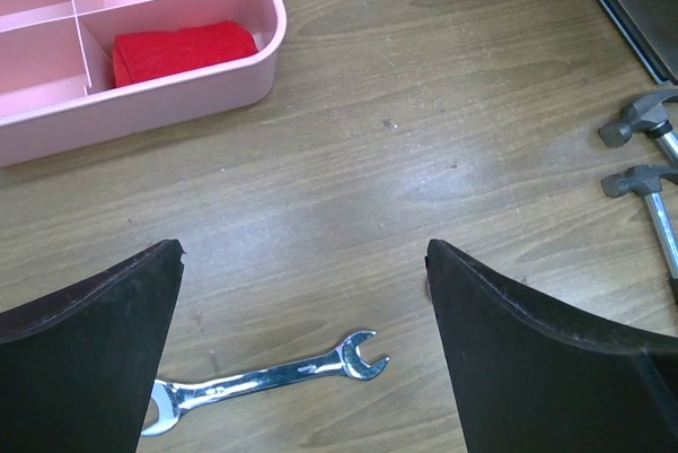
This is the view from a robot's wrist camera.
[INFO] the silver wrench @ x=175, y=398 offset left or right of the jaws: 8.9 centimeters left
[INFO] the pink tray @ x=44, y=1 horizontal side vs hand: Left
[INFO] the pink tray forward offset from fingertips along the tool axis: 23.2 centimeters
